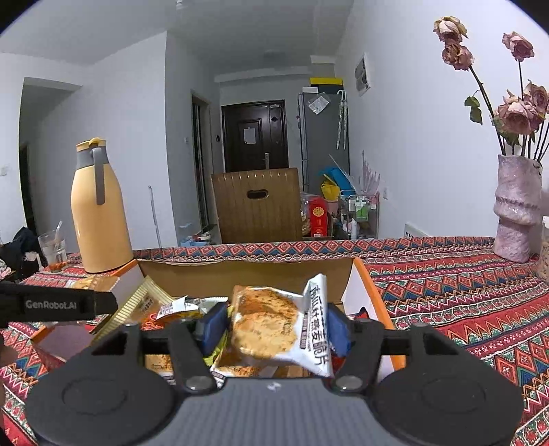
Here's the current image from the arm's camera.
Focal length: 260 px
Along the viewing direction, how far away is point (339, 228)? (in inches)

80.3 in

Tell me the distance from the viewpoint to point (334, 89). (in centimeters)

260.0 cm

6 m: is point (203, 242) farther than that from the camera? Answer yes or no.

no

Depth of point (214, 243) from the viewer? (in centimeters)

317.8 cm

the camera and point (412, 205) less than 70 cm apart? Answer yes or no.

no

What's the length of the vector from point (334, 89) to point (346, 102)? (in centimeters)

26.0 cm

